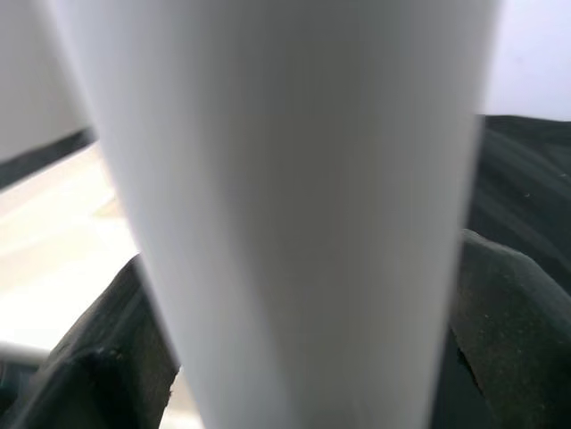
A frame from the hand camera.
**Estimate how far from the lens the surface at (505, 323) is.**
Somewhere near 6.6 cm.

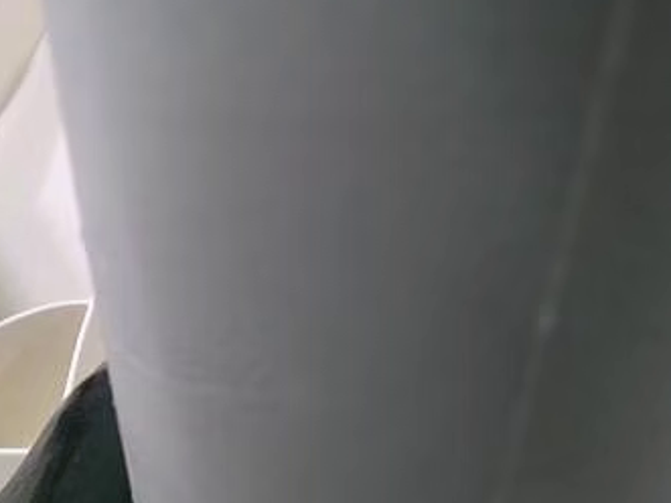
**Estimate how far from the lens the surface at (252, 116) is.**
Somewhere near 4.6 cm.

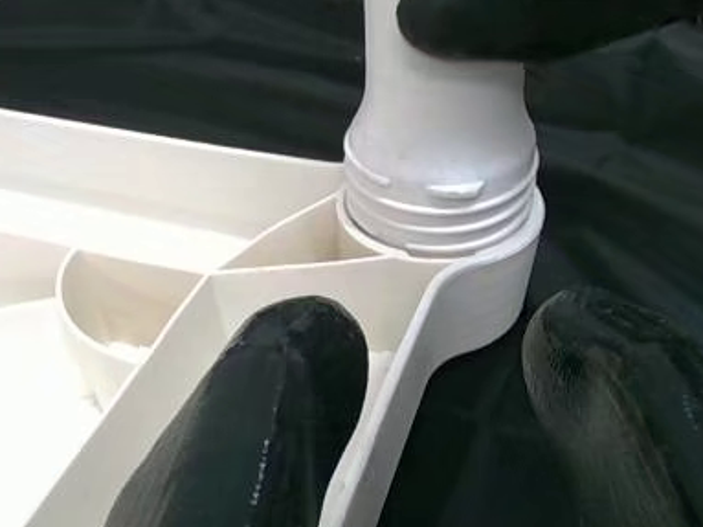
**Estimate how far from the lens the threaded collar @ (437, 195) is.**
Somewhere near 17.6 cm.

